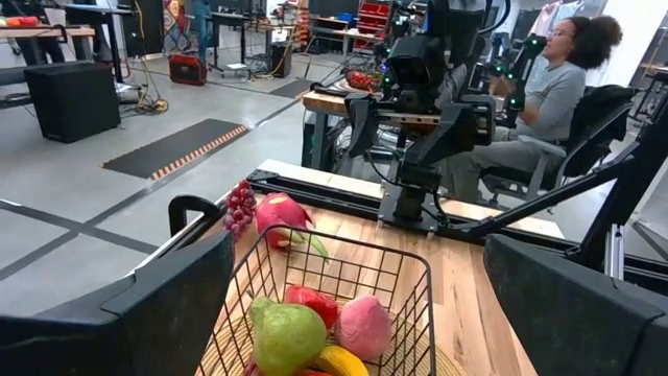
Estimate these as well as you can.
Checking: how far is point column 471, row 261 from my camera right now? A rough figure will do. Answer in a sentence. Seen from the camera, point column 471, row 261 lies at a depth of 2 feet.
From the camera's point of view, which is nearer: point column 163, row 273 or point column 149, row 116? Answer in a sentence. Comparing point column 163, row 273 with point column 149, row 116, the nearer to the camera is point column 163, row 273.
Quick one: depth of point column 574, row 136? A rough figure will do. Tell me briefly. Point column 574, row 136 sits 6 feet from the camera.
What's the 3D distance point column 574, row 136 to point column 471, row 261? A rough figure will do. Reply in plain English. Straight-line distance, point column 574, row 136 to point column 471, row 261: 6 feet.
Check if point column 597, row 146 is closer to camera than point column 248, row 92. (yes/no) yes
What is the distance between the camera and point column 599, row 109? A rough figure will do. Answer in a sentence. The camera is separated from point column 599, row 109 by 6 feet.
